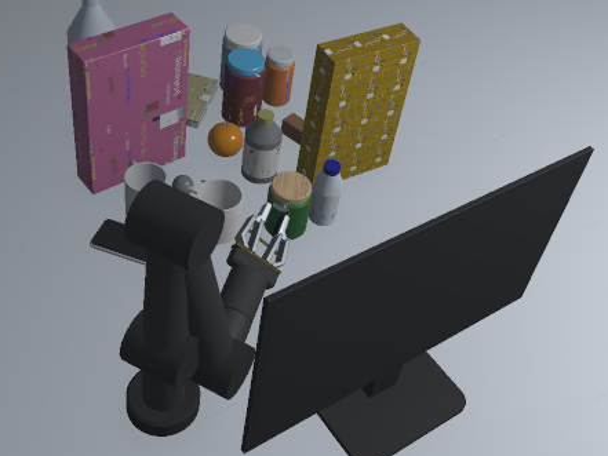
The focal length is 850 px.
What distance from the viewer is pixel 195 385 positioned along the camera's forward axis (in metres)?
1.27

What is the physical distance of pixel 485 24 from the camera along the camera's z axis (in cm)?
211.4

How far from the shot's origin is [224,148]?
5.324ft

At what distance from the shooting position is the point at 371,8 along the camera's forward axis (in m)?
2.09

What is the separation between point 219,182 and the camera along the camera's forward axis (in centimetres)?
150.6

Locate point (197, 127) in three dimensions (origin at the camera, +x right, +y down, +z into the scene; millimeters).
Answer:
(-214, -203, 1711)

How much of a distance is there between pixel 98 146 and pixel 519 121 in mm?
918

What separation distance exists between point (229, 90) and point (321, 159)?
0.807ft

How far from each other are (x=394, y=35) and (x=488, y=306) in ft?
1.66

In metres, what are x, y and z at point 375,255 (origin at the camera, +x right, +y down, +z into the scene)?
(0.083, 0.032, 0.987)

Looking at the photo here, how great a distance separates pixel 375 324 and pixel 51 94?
94.5cm

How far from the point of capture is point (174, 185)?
61.23 inches

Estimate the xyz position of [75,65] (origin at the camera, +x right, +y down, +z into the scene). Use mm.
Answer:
(-369, -263, 1370)

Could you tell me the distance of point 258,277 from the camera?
1296mm

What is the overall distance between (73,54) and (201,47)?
1.881ft

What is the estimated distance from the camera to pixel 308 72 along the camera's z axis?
1.89m

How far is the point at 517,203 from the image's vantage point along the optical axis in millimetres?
1127
